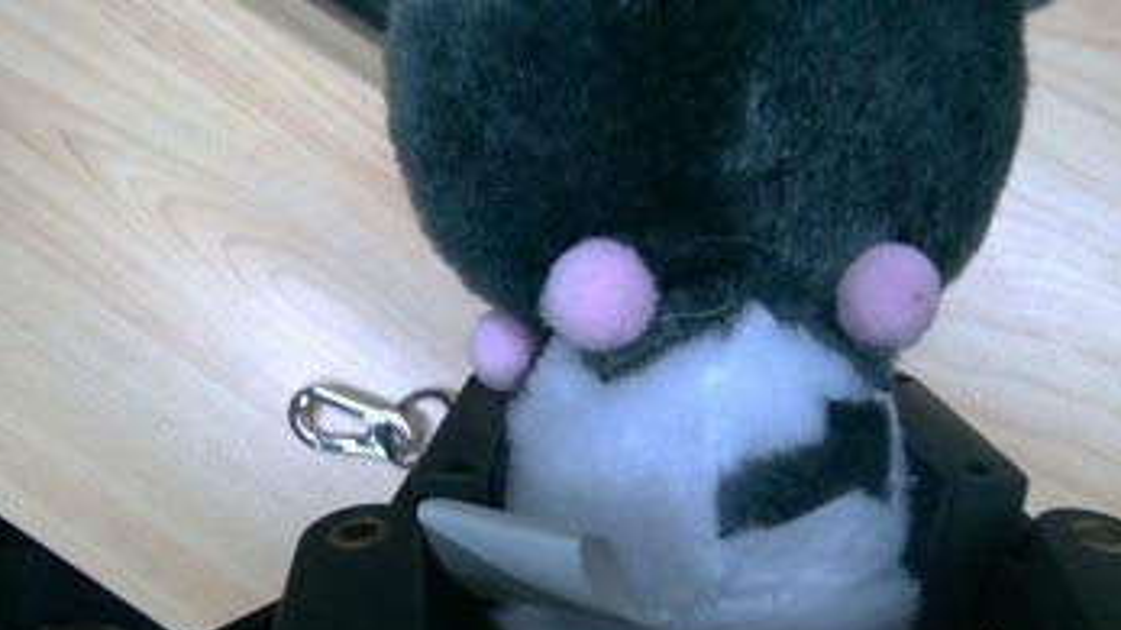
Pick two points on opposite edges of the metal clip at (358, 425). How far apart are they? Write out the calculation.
Real size ≈ 4.7 cm
Opposite edges: (288, 422), (414, 429)
Size in the image = √((414 − 288)² + (429 − 422)²) = 126 px
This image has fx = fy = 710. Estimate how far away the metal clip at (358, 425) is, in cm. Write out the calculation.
Depth = focal length × real size / size in the image = 710 × 4.7 / 126 = 26.5 cm
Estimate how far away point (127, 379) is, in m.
0.27
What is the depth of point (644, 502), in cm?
6.8
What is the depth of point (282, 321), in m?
0.26
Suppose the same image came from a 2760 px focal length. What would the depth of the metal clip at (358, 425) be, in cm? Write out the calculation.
Depth = focal length × real size / size in the image = 2760 × 4.7 / 126 = 103.0 cm
